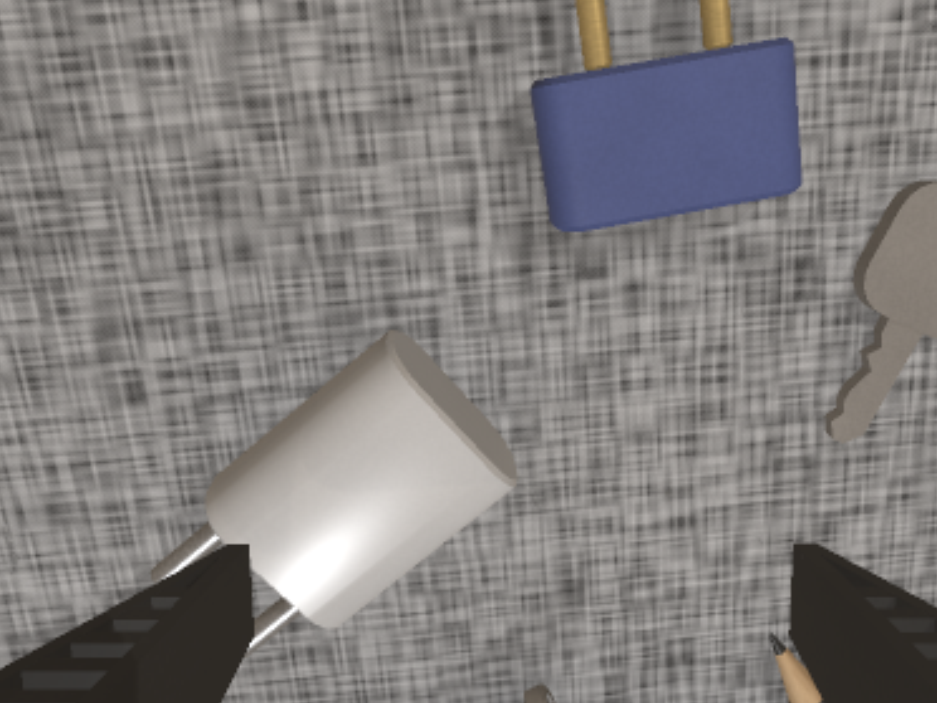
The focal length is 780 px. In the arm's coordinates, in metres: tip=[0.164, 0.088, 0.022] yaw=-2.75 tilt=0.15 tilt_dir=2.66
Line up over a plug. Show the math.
Plug: at (353, 487)
Spot straight below the gripper: (499, 465)
Error right in the image ≈ -0.024 m
Error up in the image ≈ 0.008 m (as if seen from straight overhead; perspective puts the point's pixel below the landing spot)
Image right, in the arm's axes = (cos(yaw), sin(yaw)) = (cos(-2.75), sin(-2.75)) = (-0.924, -0.382)
Image up, in the arm's axes = (-sin(yaw), cos(yaw)) = (0.382, -0.924)
Move = error right * image right + error up * image up = -0.024 * (-0.924, -0.382) + 0.008 * (0.382, -0.924) = (0.025, 0.002) m
Target = tip + move = (0.164, 0.088) + (0.025, 0.002) = (0.189, 0.090) m
Length of the move = sqrt(0.025^2 + 0.002^2) = 0.025 m
Already lined up (within 0.02 m)? 0.025 >= 0.02, so no
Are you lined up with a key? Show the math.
Key: at (923, 285)
Spot straight below the gripper: (499, 465)
Error right in the image ≈ 0.075 m
Error up in the image ≈ 0.033 m
Image right, in the arm's axes = (cos(yaw), sin(yaw)) = (cos(-2.75), sin(-2.75)) = (-0.924, -0.382)
Image up, in the arm's axes = (-sin(yaw), cos(yaw)) = (0.382, -0.924)
Move = error right * image right + error up * image up = 0.075 * (-0.924, -0.382) + 0.033 * (0.382, -0.924) = (-0.057, -0.059) m
Target = tip + move = (0.164, 0.088) + (-0.057, -0.059) = (0.107, 0.029) m
Length of the move = sqrt((-0.057)^2 + (-0.059)^2) = 0.082 m
Lined up (within 0.02 m)? 0.082 >= 0.02, so no
